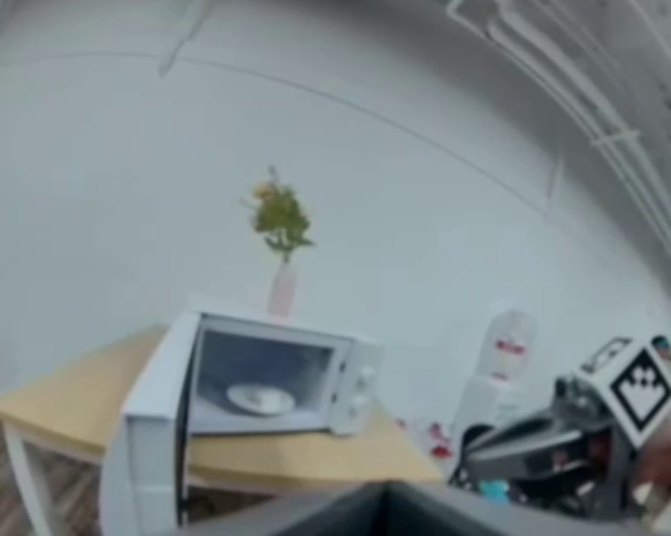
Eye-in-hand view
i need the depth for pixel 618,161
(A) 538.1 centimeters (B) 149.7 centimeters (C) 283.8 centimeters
B
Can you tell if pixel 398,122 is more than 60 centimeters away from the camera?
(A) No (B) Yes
B
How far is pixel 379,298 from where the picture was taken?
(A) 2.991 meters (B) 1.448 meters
B
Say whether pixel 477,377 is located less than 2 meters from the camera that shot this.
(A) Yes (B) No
A
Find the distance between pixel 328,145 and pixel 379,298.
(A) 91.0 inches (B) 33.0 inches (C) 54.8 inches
B
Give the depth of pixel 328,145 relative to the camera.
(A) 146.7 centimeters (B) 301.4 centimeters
A
